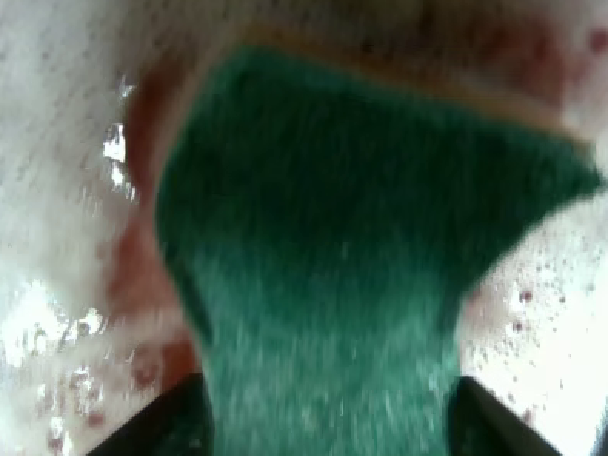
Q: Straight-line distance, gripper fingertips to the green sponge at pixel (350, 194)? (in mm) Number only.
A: 42
